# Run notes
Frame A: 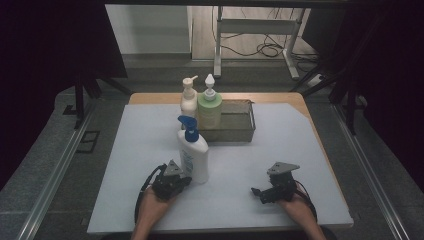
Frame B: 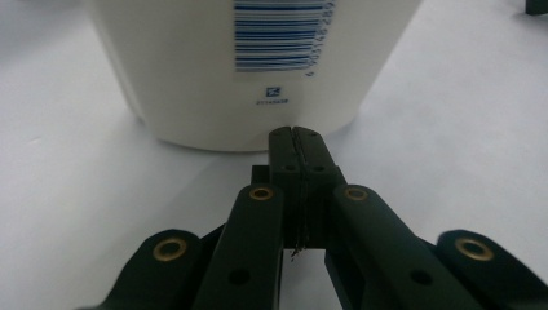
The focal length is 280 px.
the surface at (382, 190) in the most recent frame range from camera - 12.2 cm.
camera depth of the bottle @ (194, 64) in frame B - 8.2 cm.
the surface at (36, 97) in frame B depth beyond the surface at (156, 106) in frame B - 2.3 cm.
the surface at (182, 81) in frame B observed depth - 8.8 cm.
